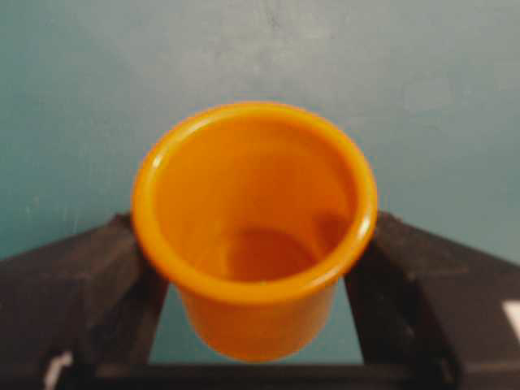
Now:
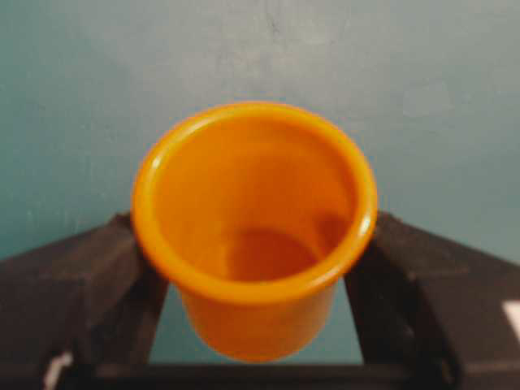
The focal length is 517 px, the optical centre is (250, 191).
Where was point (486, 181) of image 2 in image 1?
[486, 178]
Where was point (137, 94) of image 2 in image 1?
[136, 90]
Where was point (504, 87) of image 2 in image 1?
[506, 82]
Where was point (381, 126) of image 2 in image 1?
[381, 122]
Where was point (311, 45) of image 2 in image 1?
[311, 39]
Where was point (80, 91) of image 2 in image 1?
[79, 87]
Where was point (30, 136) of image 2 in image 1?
[29, 133]
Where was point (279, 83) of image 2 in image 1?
[278, 78]
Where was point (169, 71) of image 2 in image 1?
[168, 66]
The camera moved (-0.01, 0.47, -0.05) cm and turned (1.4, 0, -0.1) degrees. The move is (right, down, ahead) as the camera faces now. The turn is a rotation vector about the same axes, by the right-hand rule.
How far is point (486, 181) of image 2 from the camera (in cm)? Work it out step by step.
Same point in image 1: (486, 178)
Lens distortion: small
Without the rotation = (486, 178) rotated by (-1.4, 0, 0.1) degrees = (486, 191)
Shift in y = 191 − 181 = 10 px
Pixels from centre = 191 − 191 = 0 px
Depth = (focal length × move down − pixels from centre × move ahead) ÷ shift = (517 × 0.47 − 0 × (-0.05)) ÷ 10 = (242.99 − 0) ÷ 10 = 242.99 ÷ 10 = 24.3 cm
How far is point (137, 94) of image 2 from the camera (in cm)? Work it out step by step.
Same point in image 1: (136, 90)
Lens distortion: small
Without the rotation = (136, 90) rotated by (-1.4, 0, 0.1) degrees = (137, 103)
Shift in y = 103 − 94 = 9 px, too small to triangulate
Depth ≈ 27.6 cm
